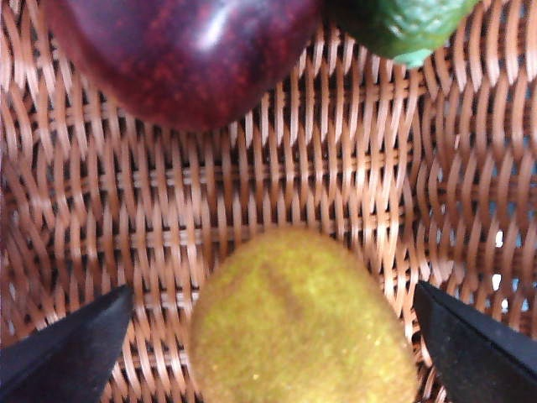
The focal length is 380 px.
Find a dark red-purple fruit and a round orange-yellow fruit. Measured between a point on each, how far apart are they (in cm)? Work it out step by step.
Dark red-purple fruit: at (180, 55), depth ≈ 7.6 cm
Round orange-yellow fruit: at (302, 323), depth ≈ 9.0 cm
Difference in the image plane ≈ 6.3 cm
Depth difference = 9.0 - 7.6 = 1.4 cm
Straight-line distance = √(difference in the image plane² + depth difference²) = √(6.3² + 1.4²) = 6.5 cm
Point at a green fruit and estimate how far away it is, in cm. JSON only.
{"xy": [402, 24], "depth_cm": 9.4}
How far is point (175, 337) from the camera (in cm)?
13.9
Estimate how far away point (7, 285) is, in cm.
11.6
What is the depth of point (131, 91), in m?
0.08
